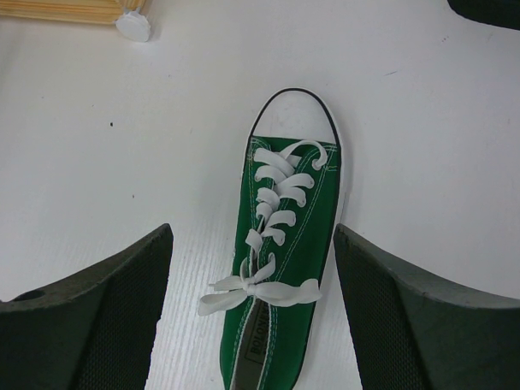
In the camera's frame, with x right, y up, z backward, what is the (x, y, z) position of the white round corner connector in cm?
(-13.5, 17.7, -36.3)
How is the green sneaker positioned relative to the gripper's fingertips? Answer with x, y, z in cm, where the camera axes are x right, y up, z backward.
(3.0, 1.3, -10.2)
